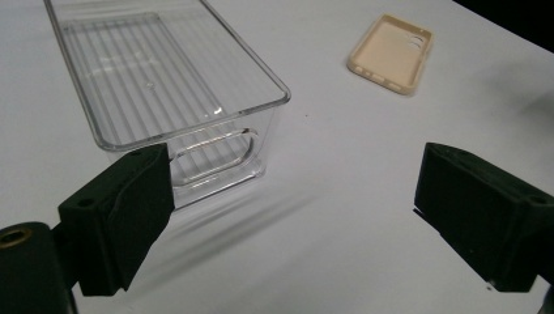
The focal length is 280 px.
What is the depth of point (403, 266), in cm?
18.4
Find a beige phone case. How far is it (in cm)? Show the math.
Pixel: (387, 58)
Edge pixels: (363, 39), (423, 66)
Apparent size = sqrt((423 - 363)**2 + (66 - 39)**2) = 66 px
Real size ~ 8.1 cm
Distance from the camera = focal length * real size / apparent size = 280 * 8.1 / 66 = 34.4 cm
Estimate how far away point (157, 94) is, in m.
0.241
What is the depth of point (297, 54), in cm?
32.4
